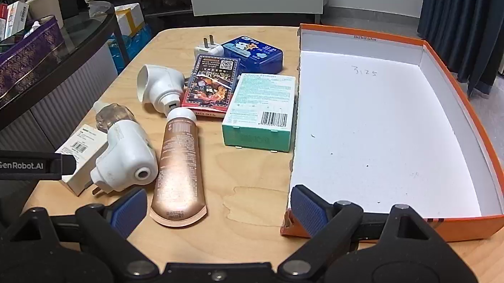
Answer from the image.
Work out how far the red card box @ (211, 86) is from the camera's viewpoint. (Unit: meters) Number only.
0.327
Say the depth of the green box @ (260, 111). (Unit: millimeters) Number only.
279
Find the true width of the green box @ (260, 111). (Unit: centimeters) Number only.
7.0
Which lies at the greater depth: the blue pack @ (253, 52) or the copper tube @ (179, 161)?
blue pack
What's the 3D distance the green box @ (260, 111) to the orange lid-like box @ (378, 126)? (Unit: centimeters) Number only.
14.7
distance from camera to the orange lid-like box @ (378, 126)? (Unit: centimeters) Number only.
27.8
